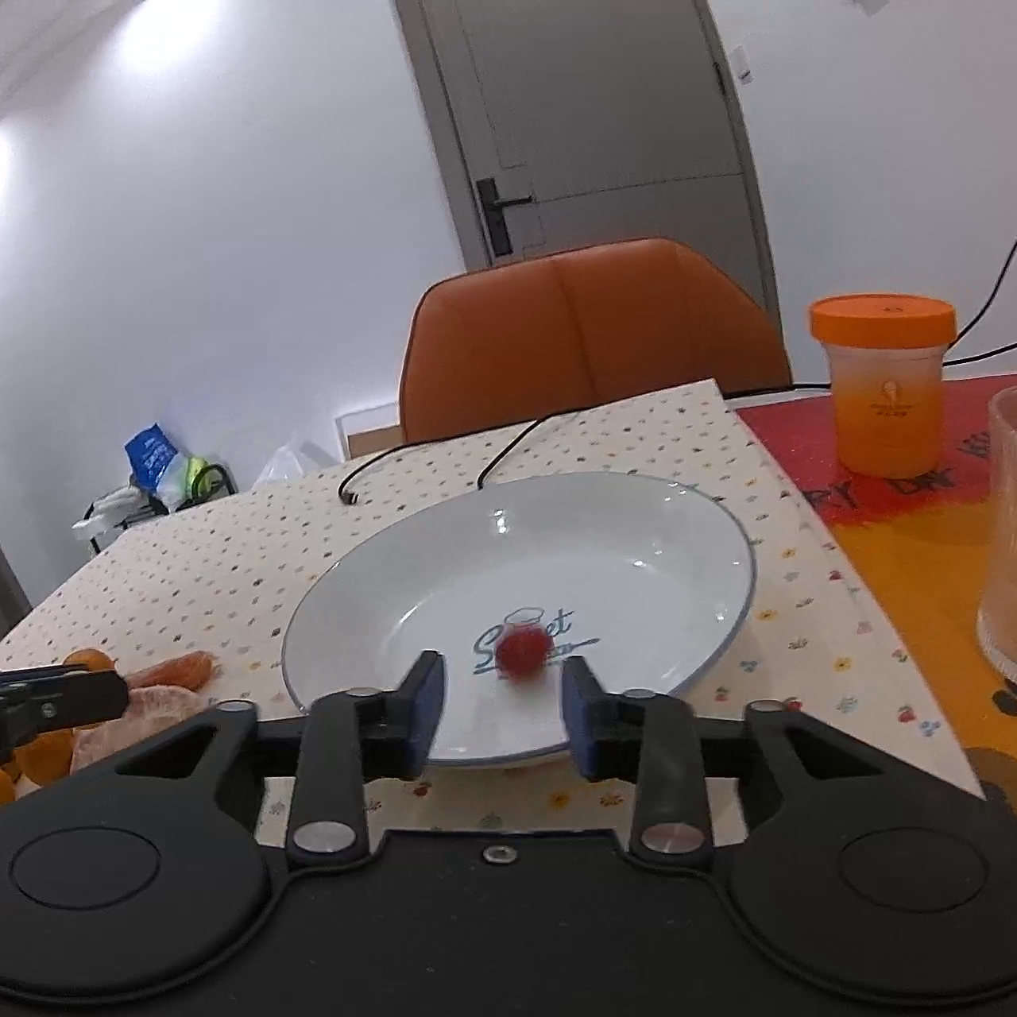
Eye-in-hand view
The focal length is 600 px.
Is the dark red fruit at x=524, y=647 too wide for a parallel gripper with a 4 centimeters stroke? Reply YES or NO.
NO
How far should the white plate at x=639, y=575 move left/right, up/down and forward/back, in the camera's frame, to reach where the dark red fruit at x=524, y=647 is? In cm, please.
Left by 5.7 centimeters / down by 2.6 centimeters / back by 3.9 centimeters
